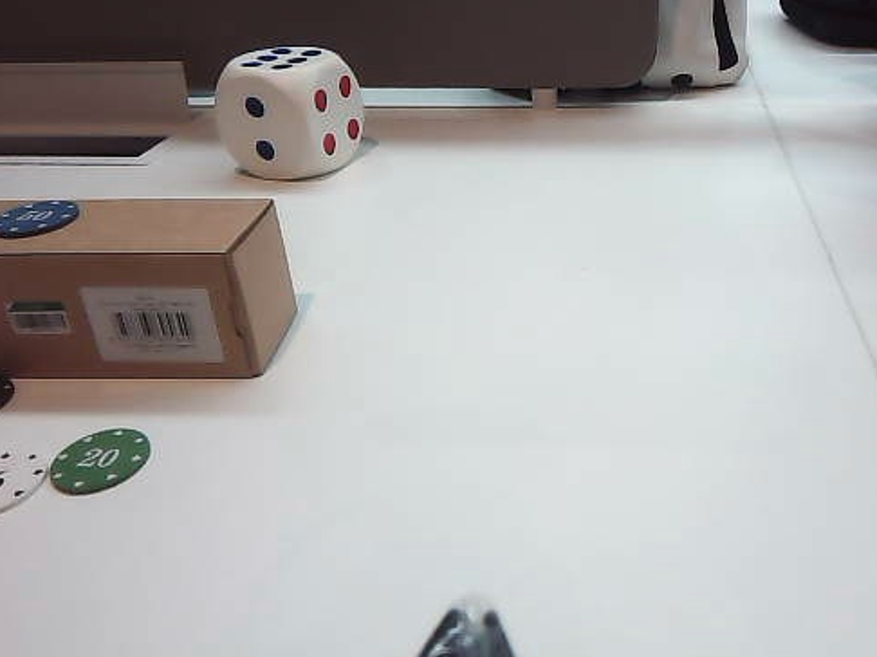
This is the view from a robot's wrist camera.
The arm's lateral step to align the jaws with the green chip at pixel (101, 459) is 18.3cm to the left.
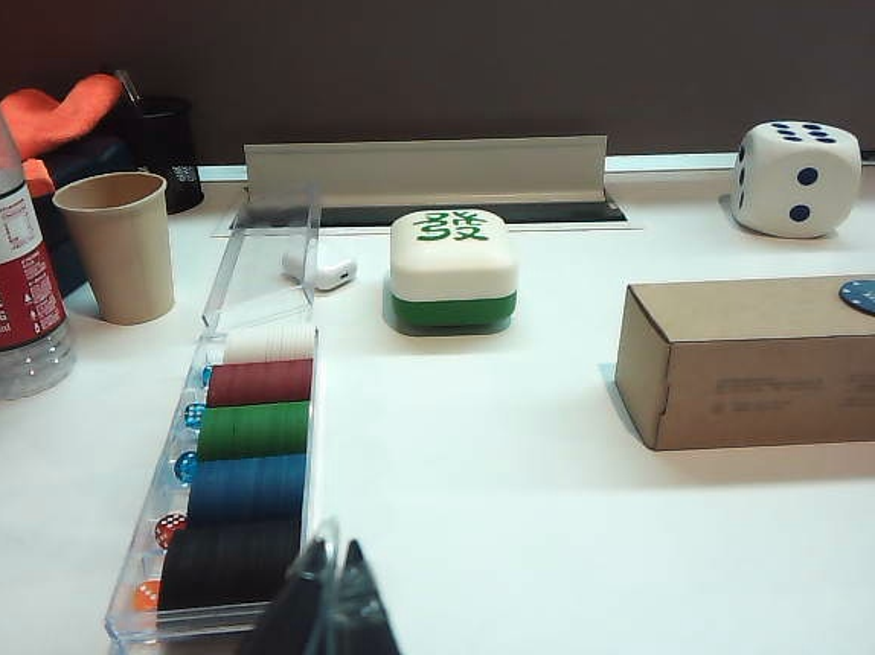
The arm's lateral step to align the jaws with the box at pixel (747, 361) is 18.0cm to the right.
